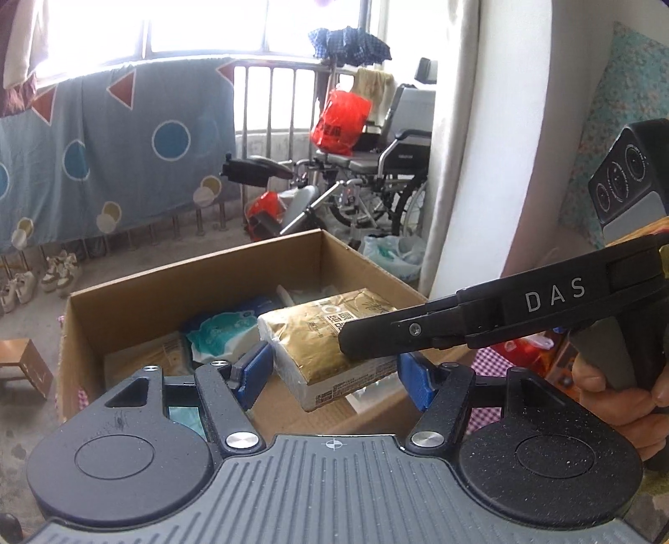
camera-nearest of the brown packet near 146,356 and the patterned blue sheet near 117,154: The brown packet
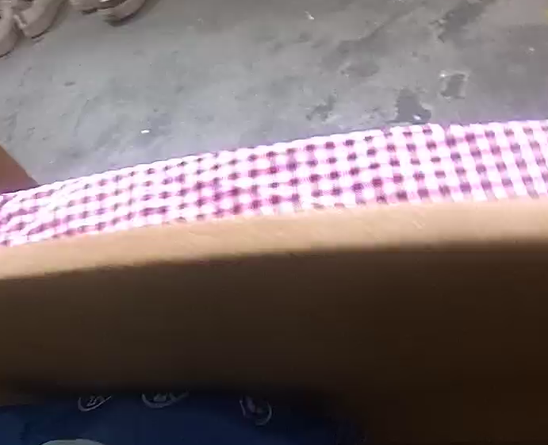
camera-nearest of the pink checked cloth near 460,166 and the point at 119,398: The point at 119,398
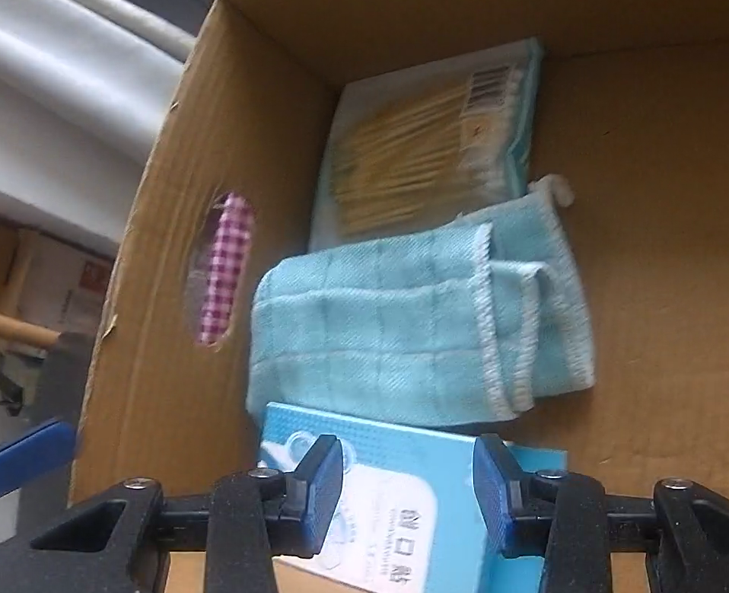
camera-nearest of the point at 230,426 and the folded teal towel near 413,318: The folded teal towel near 413,318
